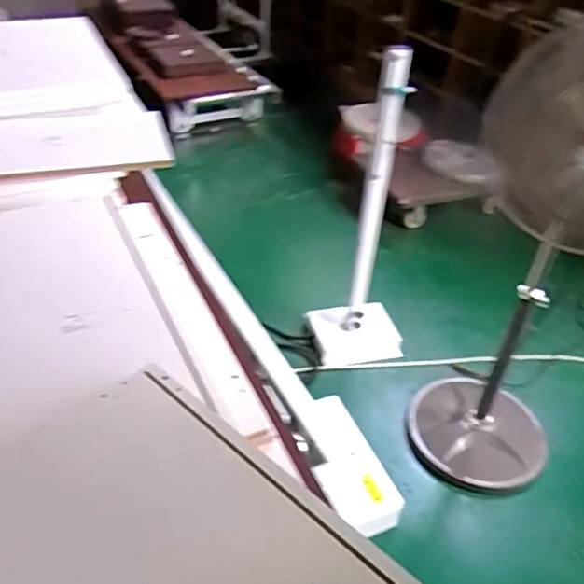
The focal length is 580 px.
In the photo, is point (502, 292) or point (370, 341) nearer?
point (370, 341)

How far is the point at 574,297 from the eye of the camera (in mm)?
2207

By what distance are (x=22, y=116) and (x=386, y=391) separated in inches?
50.79

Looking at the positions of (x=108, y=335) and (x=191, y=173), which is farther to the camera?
(x=191, y=173)

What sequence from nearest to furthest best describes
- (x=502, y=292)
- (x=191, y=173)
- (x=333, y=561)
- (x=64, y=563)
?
(x=333, y=561) < (x=64, y=563) < (x=502, y=292) < (x=191, y=173)

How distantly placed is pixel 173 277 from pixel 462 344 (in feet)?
5.31

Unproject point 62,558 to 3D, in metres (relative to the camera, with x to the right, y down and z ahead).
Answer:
(-0.260, 0.301, 0.657)

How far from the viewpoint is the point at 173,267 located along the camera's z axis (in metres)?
1.13

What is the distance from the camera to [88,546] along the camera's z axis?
677mm

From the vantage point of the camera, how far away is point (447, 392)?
5.950 ft

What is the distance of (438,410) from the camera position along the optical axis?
5.866 ft

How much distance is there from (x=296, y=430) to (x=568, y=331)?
63.63 inches

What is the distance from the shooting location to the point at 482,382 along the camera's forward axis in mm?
1787

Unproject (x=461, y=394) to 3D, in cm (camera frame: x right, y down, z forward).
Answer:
(52.4, 31.6, 180.2)

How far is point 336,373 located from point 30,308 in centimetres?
100.4

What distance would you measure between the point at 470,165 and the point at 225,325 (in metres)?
1.81

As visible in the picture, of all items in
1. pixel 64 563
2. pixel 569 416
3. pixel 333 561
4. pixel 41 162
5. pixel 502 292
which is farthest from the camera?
pixel 502 292

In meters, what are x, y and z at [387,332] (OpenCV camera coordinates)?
(0.328, 0.139, 1.996)

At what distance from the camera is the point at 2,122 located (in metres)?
1.36

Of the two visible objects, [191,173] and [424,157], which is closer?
[424,157]

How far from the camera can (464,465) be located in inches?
66.30

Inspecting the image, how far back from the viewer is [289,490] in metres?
0.66

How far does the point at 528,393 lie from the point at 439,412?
0.40 m
